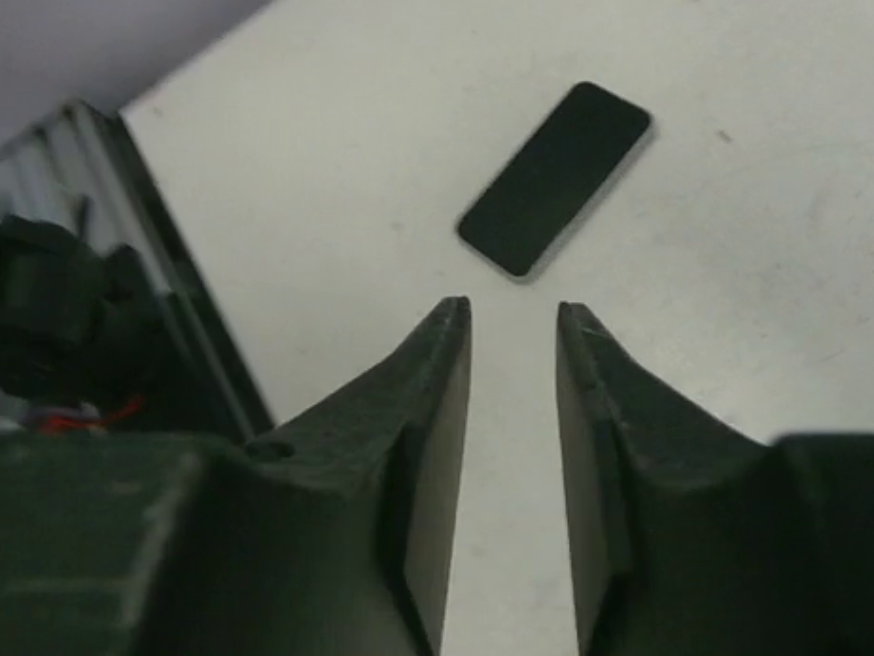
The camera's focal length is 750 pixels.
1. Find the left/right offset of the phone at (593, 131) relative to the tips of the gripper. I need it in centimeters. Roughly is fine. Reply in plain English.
Maybe 5 centimeters to the right.
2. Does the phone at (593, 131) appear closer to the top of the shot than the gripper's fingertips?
Yes.
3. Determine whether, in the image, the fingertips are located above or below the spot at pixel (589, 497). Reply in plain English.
The fingertips appear above the spot at pixel (589, 497) in the image.
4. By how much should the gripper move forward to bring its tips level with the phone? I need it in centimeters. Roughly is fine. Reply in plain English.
29 centimeters in the pointing direction.
